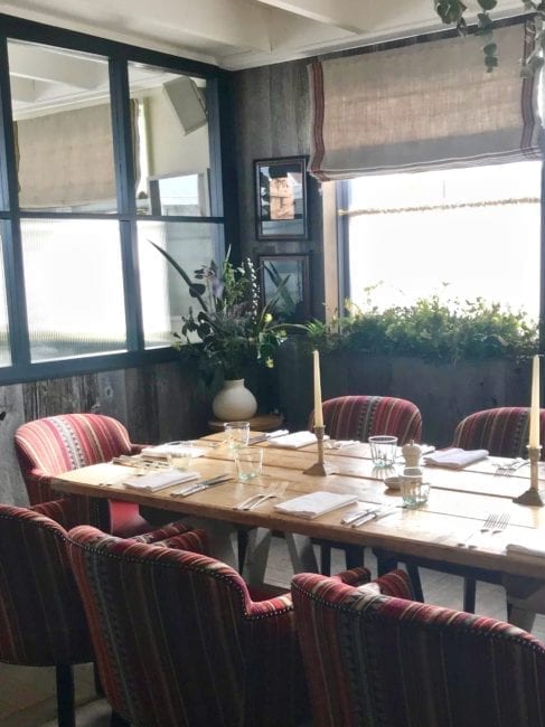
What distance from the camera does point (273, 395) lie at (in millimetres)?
5947

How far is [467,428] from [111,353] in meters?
2.37

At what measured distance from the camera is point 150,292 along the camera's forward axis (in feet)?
18.3

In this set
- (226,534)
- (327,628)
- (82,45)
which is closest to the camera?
(327,628)

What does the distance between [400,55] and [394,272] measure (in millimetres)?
1190

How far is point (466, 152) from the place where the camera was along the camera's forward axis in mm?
4855

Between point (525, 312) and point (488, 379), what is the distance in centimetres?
40

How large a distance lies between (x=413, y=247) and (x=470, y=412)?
1.05 meters

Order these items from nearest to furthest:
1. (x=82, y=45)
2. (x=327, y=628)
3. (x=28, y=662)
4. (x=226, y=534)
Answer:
1. (x=327, y=628)
2. (x=28, y=662)
3. (x=226, y=534)
4. (x=82, y=45)

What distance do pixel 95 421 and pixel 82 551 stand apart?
81.6 inches

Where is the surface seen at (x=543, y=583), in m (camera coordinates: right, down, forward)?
(0.76, 0.61, 2.55)

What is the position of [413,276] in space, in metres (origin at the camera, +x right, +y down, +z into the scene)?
(0.82, -0.50, 5.39)

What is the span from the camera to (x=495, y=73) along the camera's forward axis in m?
4.73

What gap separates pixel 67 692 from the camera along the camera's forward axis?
8.29ft

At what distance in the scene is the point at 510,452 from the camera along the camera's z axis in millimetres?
3621

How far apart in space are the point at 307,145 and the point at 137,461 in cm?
277

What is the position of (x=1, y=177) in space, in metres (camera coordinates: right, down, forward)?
(-1.36, -0.93, 4.74)

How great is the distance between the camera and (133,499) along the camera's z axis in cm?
302

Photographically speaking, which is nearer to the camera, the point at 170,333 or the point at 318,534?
the point at 318,534

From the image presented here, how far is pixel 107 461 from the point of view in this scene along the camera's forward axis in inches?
159

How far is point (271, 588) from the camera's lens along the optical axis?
2.81 meters

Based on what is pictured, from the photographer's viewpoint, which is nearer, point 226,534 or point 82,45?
point 226,534

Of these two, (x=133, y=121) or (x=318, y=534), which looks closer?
(x=318, y=534)
